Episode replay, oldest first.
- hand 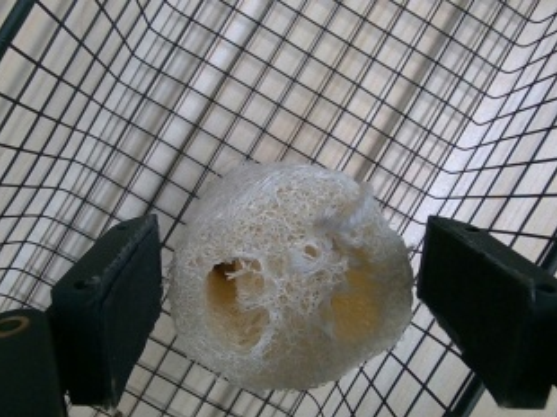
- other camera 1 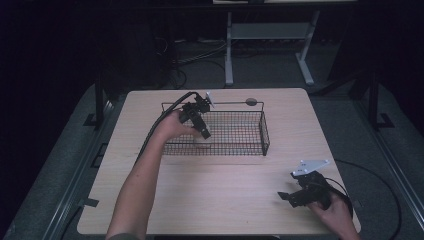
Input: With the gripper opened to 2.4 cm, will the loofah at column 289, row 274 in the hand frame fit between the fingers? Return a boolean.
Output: false
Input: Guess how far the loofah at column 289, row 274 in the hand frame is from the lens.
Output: 9.3 cm
